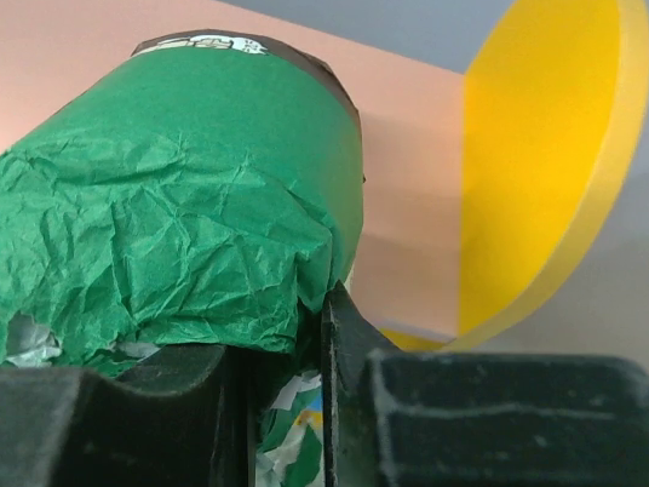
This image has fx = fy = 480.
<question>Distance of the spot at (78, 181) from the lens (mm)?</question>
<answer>98</answer>
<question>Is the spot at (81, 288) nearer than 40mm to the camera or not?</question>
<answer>no</answer>
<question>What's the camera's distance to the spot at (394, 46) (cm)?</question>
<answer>49.3</answer>
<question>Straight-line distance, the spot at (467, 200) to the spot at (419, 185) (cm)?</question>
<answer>3.0</answer>
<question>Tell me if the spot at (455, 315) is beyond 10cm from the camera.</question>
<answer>yes</answer>
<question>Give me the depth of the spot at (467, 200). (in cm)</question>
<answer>28.1</answer>
